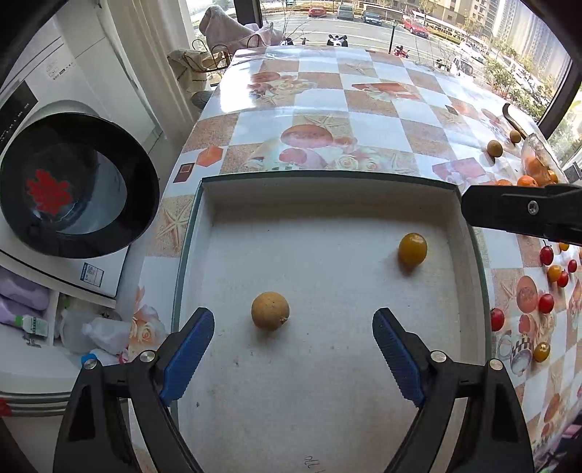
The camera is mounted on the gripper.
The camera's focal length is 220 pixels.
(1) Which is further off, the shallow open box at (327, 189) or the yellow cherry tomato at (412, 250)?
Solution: shallow open box
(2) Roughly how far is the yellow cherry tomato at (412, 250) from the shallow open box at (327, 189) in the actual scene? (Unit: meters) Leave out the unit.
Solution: 0.077
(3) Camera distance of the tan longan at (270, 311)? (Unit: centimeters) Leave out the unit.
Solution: 12.7
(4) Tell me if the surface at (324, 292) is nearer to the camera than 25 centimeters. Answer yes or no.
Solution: yes
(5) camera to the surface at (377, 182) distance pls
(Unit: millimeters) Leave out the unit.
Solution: 155
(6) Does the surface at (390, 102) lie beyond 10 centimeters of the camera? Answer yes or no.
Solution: yes
